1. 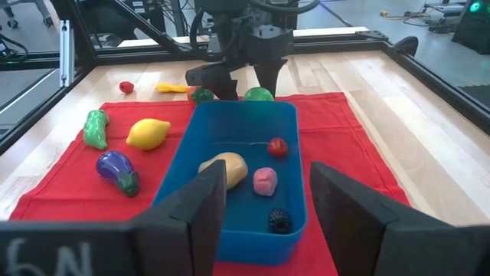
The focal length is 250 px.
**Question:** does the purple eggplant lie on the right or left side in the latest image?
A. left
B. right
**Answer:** A

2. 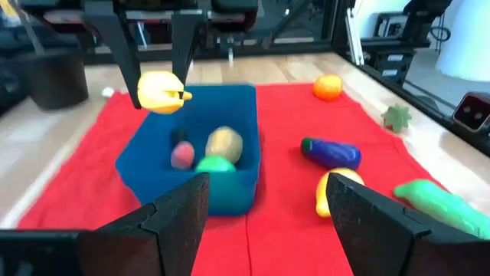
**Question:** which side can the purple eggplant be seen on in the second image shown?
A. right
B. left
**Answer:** A

